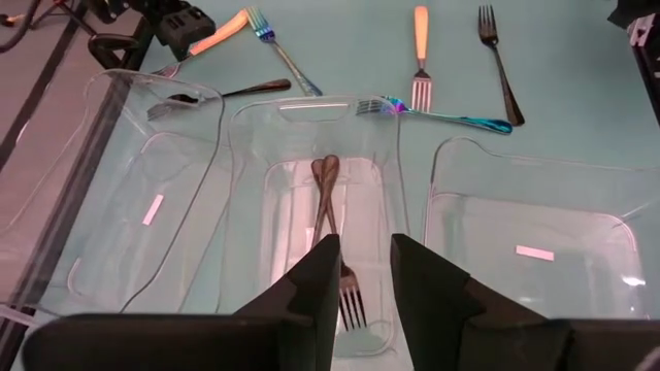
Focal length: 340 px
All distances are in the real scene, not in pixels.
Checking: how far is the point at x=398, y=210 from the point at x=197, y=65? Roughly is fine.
around 378 mm
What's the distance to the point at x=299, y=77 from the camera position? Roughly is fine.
around 489 mm
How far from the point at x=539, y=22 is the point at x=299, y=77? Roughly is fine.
around 376 mm
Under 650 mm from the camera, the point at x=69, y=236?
yes
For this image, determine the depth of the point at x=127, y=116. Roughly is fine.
around 480 mm
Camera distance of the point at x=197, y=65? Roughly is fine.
around 513 mm
